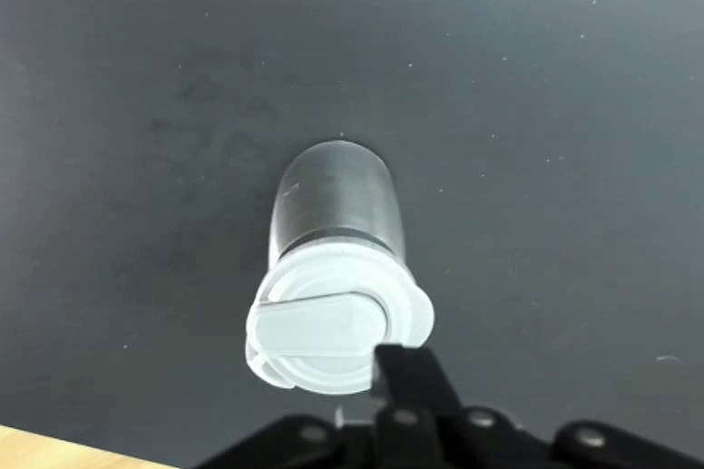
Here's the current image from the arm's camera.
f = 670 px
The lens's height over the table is 546mm.
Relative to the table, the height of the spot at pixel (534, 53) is 0mm.
